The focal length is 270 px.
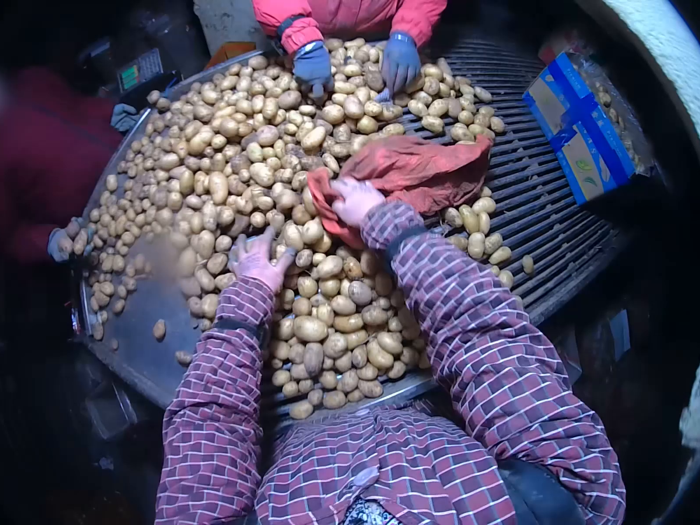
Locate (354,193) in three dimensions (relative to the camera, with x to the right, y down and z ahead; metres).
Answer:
(0.007, -0.118, 0.448)

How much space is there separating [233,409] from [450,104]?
0.81 metres

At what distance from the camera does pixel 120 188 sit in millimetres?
548

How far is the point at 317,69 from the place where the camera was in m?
0.48

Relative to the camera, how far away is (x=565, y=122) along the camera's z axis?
1.763 ft

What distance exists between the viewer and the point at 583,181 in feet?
1.84

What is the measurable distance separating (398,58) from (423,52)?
21.4cm

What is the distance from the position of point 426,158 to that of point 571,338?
3.330 ft

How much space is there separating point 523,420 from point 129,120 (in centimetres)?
127.2

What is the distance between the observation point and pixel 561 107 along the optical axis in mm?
527

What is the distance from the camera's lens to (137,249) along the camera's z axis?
1.787 feet

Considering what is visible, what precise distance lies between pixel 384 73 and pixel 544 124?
57.6 centimetres

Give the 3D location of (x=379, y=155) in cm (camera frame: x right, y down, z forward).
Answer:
(5.8, -20.9, 49.5)

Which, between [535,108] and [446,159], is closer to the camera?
[446,159]

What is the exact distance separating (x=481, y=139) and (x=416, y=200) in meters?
0.21

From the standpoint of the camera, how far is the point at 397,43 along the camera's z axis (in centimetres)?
46.5

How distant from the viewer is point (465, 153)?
478 millimetres

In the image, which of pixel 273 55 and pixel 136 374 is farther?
pixel 273 55

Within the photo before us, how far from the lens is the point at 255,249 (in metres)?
0.48

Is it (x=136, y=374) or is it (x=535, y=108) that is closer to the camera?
(x=136, y=374)

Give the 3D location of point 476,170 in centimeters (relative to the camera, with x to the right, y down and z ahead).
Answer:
(28.8, -20.7, 53.7)
